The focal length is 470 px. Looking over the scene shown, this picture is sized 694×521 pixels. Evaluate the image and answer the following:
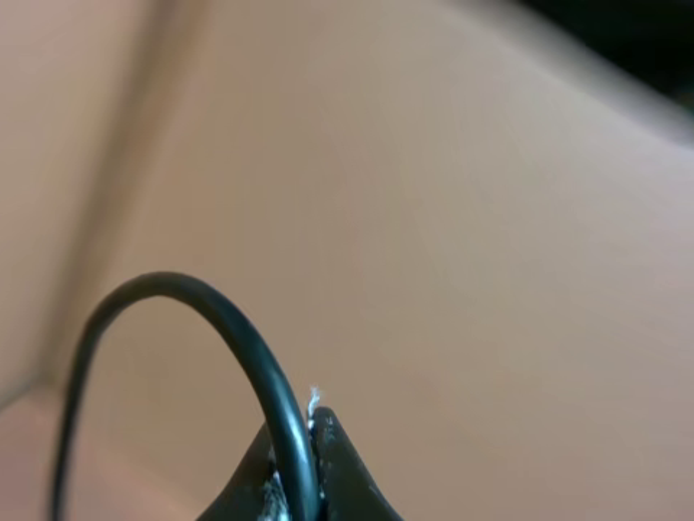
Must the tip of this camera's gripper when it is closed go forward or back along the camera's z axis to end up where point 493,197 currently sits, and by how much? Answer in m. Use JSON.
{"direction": "forward", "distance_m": 0.378}

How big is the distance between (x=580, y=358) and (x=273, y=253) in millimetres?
348

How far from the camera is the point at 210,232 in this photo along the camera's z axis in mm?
561

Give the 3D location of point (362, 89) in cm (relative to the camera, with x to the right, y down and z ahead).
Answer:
(1.4, -17.1, 47.1)

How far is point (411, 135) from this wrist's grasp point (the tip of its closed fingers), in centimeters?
41.6

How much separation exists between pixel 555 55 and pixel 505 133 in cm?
7.6

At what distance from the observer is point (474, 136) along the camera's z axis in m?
0.460

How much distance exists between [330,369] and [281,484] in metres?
0.525

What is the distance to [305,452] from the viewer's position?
68mm

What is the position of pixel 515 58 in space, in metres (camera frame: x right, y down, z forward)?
(0.150, -0.181, 0.433)

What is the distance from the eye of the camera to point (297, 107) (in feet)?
1.615

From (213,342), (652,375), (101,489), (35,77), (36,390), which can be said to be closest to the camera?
(35,77)

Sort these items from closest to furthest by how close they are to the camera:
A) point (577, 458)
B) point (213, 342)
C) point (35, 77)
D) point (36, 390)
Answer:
point (35, 77)
point (577, 458)
point (213, 342)
point (36, 390)

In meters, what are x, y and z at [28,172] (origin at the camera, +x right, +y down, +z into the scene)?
(-0.349, -0.096, 0.484)

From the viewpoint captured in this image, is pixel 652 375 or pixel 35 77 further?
pixel 652 375

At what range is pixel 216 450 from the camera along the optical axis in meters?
0.664

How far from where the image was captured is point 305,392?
0.598m

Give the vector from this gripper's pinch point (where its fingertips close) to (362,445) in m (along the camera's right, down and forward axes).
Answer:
(0.027, 0.201, 0.505)

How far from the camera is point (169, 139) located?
1.762ft

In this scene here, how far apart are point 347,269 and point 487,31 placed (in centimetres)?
27.0

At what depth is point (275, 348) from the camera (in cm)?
58.8

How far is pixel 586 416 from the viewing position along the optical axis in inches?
20.57

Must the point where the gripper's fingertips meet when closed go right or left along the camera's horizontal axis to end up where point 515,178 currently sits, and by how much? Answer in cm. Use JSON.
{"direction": "right", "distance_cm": 16.9}

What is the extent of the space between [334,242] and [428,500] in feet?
1.156

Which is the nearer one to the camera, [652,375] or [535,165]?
[535,165]

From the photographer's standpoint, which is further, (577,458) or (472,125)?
(577,458)

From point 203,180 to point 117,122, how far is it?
0.440 ft
